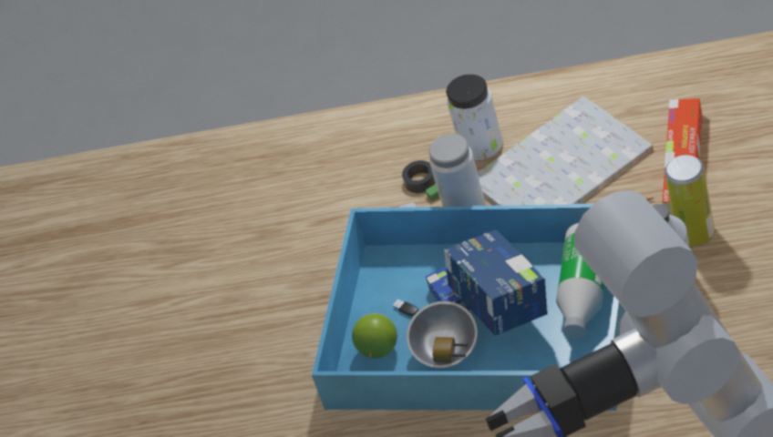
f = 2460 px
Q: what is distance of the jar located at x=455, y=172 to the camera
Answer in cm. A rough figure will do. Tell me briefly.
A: Maybe 340 centimetres.
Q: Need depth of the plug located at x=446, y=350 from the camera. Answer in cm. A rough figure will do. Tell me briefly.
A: 330 centimetres from the camera.
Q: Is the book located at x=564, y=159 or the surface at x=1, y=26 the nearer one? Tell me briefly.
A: It's the book located at x=564, y=159.
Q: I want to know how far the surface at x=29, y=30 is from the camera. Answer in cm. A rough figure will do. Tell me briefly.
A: Roughly 523 centimetres.
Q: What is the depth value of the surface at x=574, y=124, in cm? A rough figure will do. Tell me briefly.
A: I'd estimate 357 centimetres.
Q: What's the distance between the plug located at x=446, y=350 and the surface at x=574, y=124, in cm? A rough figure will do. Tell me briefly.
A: They're about 46 centimetres apart.
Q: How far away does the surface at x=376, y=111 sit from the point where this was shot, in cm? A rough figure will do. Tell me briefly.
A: 370 centimetres from the camera.
